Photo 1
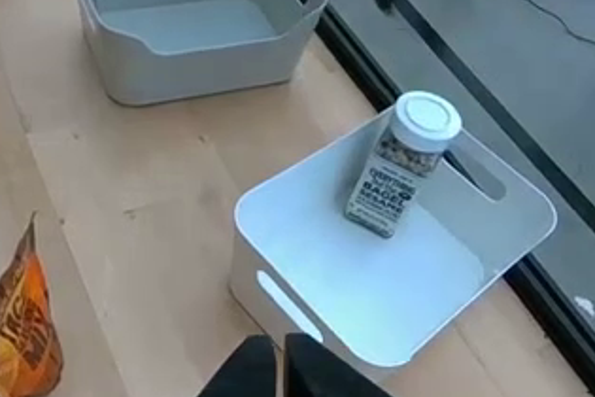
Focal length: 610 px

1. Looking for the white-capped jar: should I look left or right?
Right
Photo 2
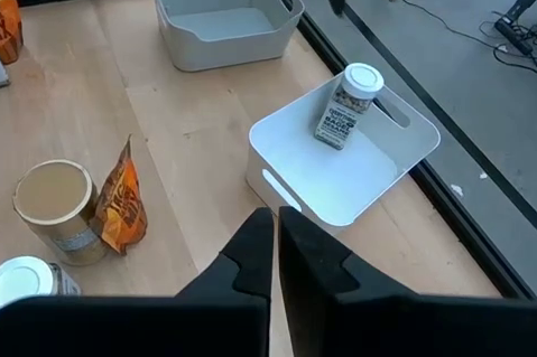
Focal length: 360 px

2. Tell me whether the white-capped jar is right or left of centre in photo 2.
Right
